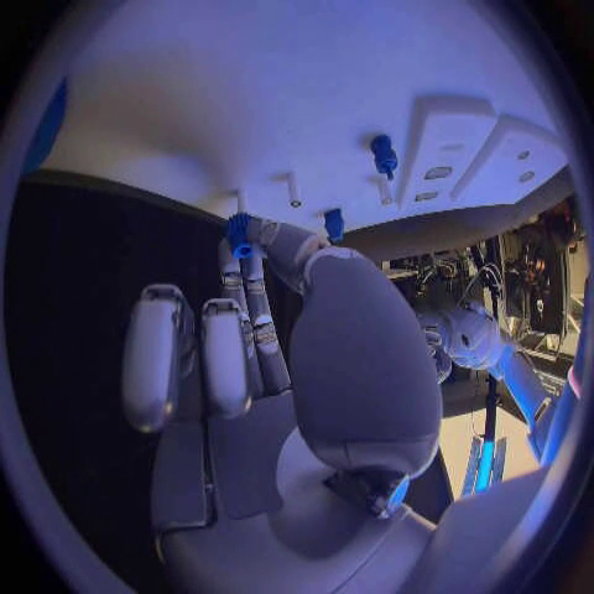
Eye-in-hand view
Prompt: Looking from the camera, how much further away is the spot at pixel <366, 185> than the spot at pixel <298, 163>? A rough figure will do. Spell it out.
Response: one inch

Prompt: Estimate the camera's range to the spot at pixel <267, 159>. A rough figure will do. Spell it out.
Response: three inches

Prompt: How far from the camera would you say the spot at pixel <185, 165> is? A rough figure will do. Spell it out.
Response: three inches

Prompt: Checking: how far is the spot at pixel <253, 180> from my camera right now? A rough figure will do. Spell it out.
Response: four inches

